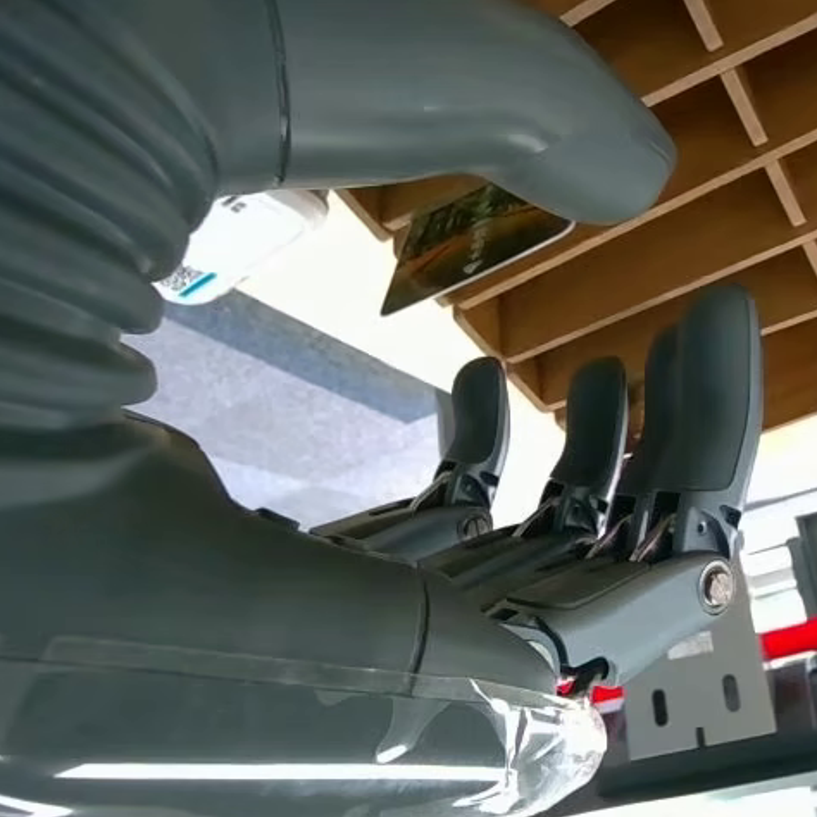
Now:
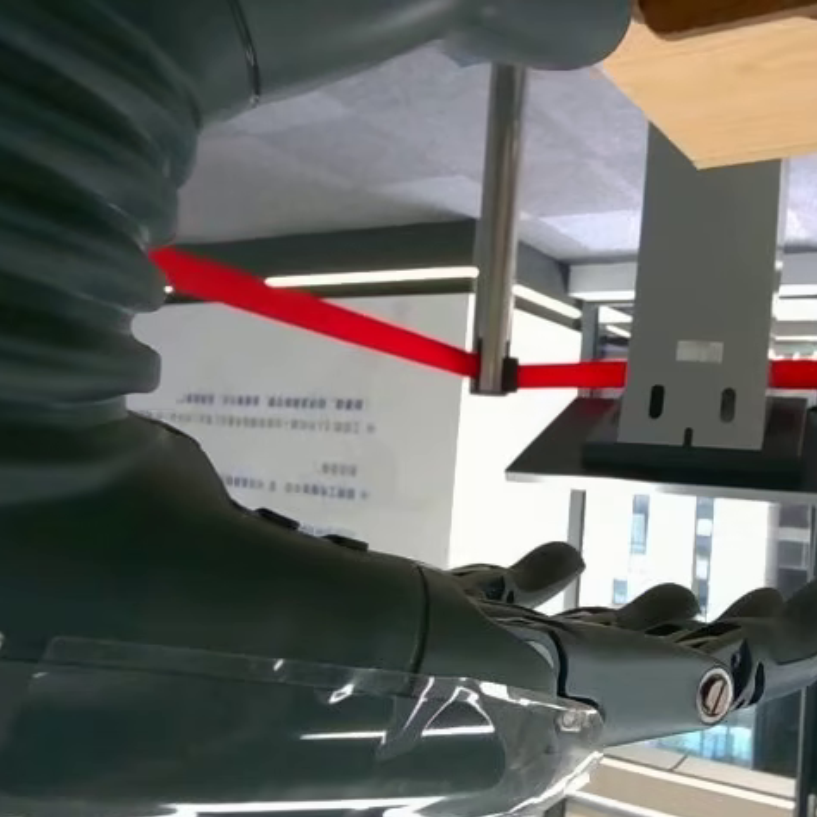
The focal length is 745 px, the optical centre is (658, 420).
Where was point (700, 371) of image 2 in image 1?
[695, 666]
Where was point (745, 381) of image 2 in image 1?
[741, 664]
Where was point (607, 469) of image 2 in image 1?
[630, 794]
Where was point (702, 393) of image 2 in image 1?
[705, 690]
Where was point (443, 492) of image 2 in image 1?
out of view
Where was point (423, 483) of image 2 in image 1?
out of view
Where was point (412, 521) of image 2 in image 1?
out of view
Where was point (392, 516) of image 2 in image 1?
out of view
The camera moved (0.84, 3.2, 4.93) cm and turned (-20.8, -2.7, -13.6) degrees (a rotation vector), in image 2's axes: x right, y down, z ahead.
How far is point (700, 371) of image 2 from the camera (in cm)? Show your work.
In image 1: (695, 666)
Lens distortion: small
With the camera's turn undone = (695, 666) rotated by (20.8, 2.7, 13.6) degrees = (703, 395)
Shift in y = 395 − 371 = 24 px
Pixels from centre = 395 − 420 = -25 px
Depth = (focal length × move down − pixels from centre × move ahead) ÷ shift = (745 × 3.2 − (-25) × 4.93) ÷ 24 = (2384 − (-123.25)) ÷ 24 = 2507.25 ÷ 24 = 104.5 cm
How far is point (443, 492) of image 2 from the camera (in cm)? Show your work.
In image 1: out of view, so can't triangulate
Depth by eye ≈ 311.1 cm
